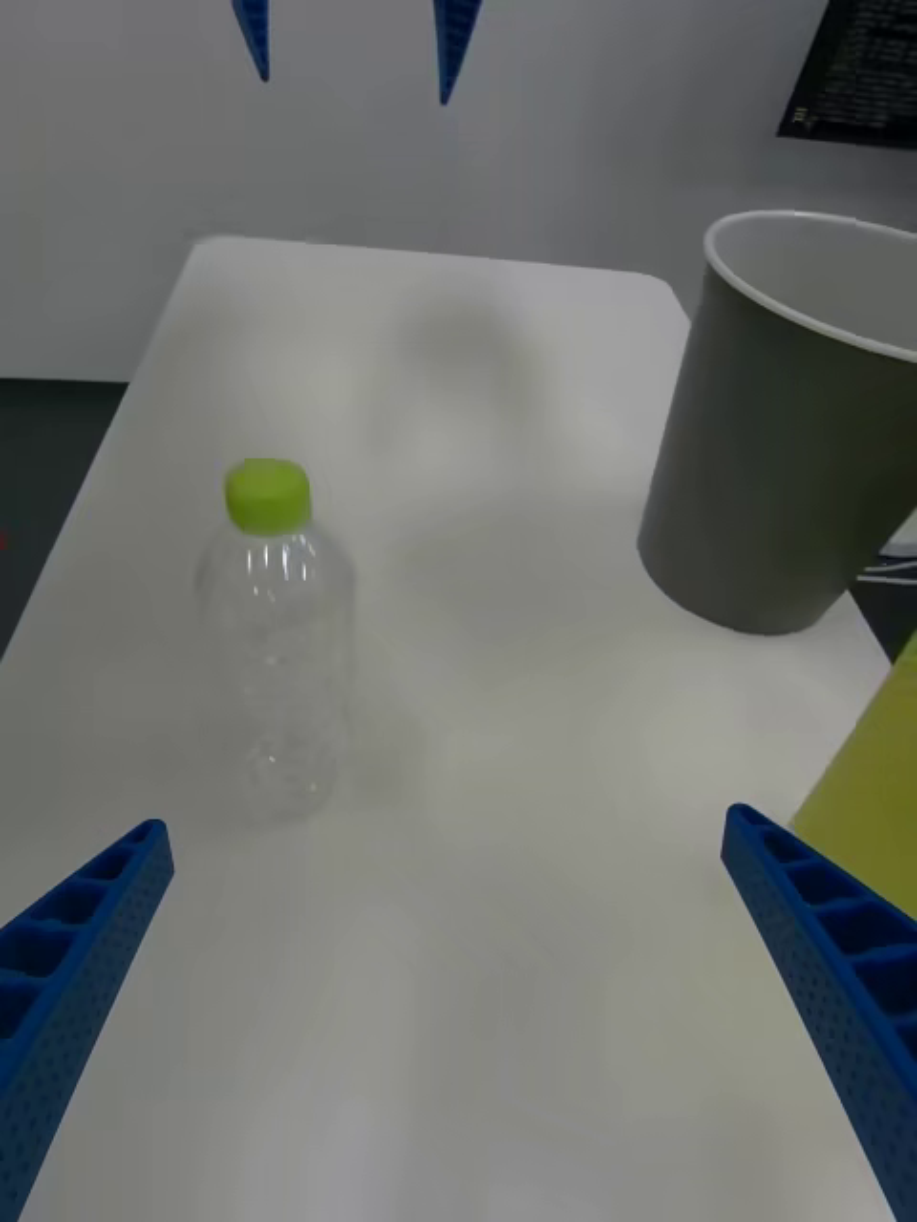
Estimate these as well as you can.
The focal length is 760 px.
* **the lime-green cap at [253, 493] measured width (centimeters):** 3.0
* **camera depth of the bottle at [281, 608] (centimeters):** 29.6
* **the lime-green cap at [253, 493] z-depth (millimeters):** 273
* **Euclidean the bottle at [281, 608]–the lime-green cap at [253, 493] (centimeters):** 4.8
